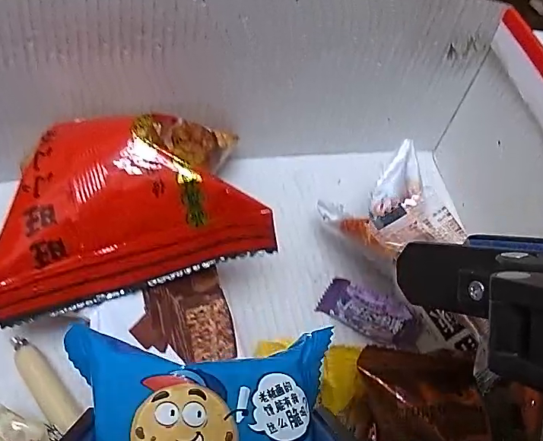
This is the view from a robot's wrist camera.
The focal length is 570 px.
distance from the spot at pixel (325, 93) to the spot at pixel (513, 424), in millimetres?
164 mm
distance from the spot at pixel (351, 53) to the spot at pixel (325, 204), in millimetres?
73 mm
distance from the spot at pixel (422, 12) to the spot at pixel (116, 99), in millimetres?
136 mm
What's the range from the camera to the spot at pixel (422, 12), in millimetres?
231 mm
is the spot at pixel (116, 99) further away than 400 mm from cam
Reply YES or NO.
NO
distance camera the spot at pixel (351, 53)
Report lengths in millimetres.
242 mm
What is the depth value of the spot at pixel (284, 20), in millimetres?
220 mm
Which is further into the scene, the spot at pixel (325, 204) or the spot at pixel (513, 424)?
the spot at pixel (325, 204)
